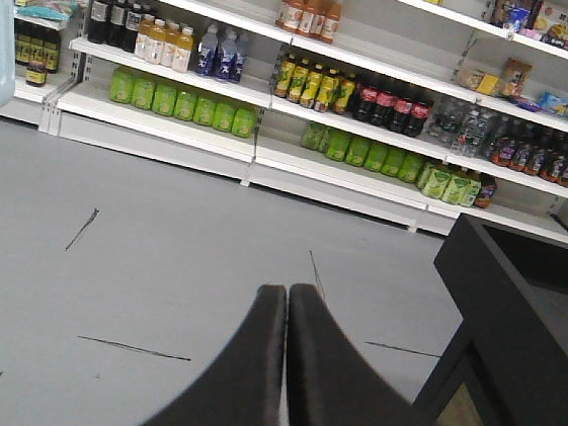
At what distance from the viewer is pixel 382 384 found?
0.087 metres

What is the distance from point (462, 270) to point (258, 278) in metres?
1.292

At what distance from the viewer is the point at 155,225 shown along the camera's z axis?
2.031m

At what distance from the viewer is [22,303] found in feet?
4.833

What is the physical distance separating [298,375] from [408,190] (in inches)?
105.78

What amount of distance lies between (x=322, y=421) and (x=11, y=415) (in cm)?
134.7

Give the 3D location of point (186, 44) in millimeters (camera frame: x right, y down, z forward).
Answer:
(-448, -781, 2297)

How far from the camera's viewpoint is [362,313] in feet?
6.472

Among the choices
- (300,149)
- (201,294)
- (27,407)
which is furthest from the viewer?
(300,149)

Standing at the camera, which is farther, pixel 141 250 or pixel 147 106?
pixel 147 106

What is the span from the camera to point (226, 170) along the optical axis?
2.527 m

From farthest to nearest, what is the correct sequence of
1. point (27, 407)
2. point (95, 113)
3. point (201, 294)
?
point (95, 113) > point (201, 294) > point (27, 407)

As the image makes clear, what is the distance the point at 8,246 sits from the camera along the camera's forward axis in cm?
165.3

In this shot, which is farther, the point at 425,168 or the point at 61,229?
the point at 425,168

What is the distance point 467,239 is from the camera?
71.1cm

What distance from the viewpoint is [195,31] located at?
246.2 cm

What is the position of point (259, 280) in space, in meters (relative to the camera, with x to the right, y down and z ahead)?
(-0.094, 0.261, 1.934)

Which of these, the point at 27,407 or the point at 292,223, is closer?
the point at 27,407

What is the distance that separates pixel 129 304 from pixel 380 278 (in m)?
1.102

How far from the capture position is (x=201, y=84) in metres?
2.351

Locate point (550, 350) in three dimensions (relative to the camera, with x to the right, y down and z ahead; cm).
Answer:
(27.4, 14.2, 52.3)

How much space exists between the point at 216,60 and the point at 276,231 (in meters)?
0.878

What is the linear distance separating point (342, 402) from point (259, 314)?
0.119 feet
